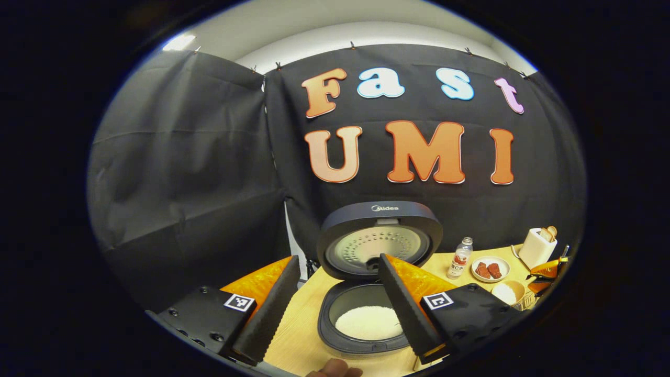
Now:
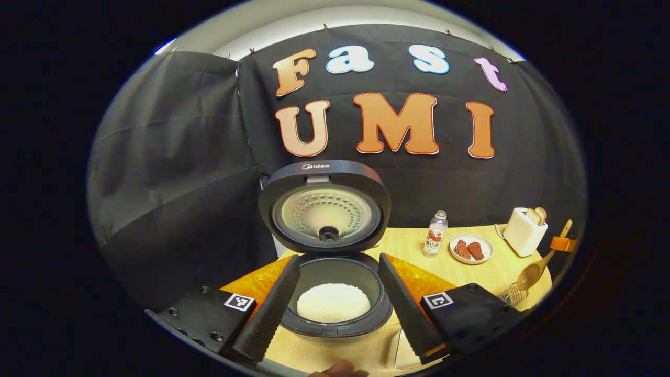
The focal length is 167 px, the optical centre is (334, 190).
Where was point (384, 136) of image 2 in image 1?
[414, 165]
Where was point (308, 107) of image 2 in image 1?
[339, 132]
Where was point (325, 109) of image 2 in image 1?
[357, 135]
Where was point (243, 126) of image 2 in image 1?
[270, 146]
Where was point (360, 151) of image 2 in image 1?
[391, 180]
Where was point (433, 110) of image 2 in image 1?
[460, 139]
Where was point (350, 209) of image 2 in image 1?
[403, 244]
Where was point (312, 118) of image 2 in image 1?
[343, 143]
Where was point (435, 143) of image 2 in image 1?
[462, 172]
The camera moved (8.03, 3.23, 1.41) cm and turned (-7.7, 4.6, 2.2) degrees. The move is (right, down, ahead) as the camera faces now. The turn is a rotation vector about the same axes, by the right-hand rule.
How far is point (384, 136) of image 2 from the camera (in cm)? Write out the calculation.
Same point in image 1: (414, 165)
Lens distortion: too large to triangulate
Estimated depth ~ 64.8 cm
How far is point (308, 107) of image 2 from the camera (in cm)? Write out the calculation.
Same point in image 1: (339, 132)
Lens distortion: too large to triangulate
Estimated depth ~ 72.2 cm
